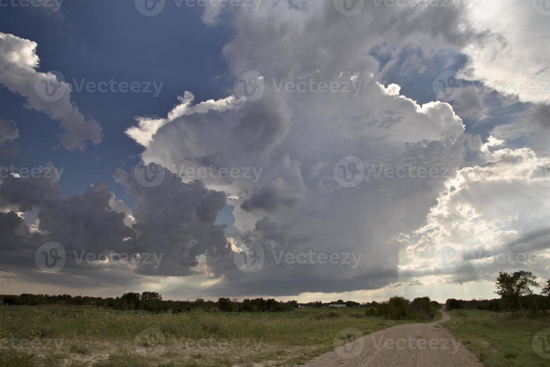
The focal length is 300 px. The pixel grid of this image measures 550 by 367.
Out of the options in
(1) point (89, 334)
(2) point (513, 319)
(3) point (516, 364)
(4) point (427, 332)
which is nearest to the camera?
(3) point (516, 364)

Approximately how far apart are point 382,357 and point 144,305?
75.3 meters

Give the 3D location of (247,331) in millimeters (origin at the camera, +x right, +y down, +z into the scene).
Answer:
(-2550, 13687, 27641)

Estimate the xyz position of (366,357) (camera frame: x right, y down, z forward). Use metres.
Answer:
(5.17, 9.82, 16.84)

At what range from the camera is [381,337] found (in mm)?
28125

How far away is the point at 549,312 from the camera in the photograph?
42688 mm

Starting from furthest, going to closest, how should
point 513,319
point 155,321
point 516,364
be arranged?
1. point 513,319
2. point 155,321
3. point 516,364

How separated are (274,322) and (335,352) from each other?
47.2 feet

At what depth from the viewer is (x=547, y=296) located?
4481 centimetres

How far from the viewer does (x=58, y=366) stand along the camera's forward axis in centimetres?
1241

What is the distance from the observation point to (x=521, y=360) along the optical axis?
16.3m

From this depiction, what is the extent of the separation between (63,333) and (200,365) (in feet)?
41.7

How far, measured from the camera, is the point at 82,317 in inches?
1003

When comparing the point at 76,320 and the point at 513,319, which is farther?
the point at 513,319

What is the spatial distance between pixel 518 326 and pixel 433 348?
2531 centimetres

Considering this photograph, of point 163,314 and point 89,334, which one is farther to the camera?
point 163,314

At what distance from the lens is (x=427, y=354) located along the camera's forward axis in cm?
1862

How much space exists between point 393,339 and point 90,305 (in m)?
30.4

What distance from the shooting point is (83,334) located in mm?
21828

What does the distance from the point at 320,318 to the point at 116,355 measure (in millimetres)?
45543

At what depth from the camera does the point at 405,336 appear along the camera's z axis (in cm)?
3000

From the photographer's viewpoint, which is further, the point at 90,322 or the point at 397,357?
the point at 90,322

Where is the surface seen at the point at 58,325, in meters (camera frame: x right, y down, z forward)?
(-16.32, 10.66, 22.44)
